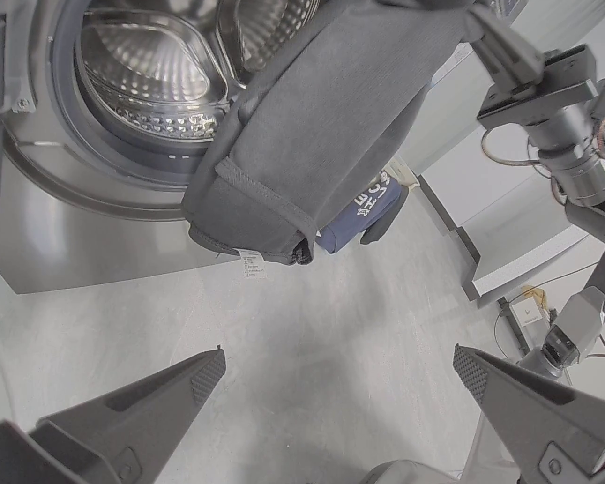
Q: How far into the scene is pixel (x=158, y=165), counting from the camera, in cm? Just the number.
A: 29.2
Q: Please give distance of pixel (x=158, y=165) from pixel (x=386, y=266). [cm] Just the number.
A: 107.0
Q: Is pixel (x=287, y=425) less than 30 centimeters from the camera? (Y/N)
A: N.
